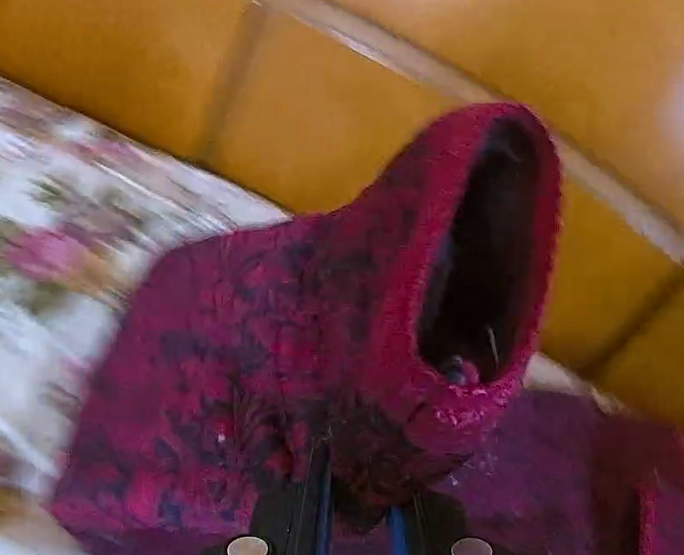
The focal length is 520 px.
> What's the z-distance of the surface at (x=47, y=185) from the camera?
~28.2 cm
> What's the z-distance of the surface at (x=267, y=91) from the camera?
~40.0 cm
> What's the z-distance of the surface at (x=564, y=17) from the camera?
~31.7 cm
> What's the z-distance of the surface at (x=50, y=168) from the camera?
~29.5 cm
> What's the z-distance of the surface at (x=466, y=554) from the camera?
~6.9 cm
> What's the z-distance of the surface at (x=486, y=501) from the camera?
~22.5 cm
